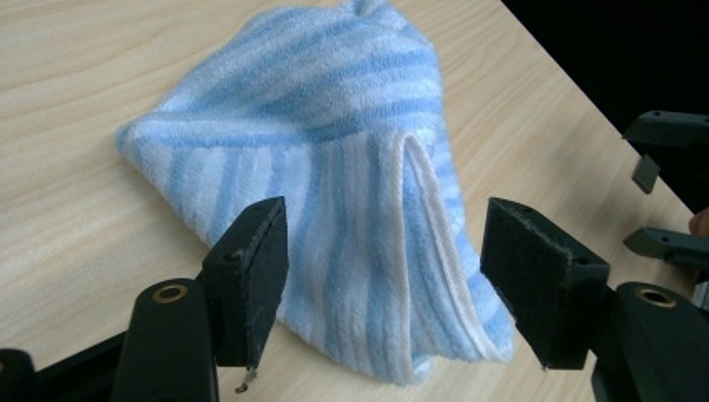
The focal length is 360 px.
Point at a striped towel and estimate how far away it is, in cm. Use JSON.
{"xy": [351, 168], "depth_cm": 14.0}
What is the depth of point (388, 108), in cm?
13.8
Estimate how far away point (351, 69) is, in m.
0.142
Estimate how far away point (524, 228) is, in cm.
8.5
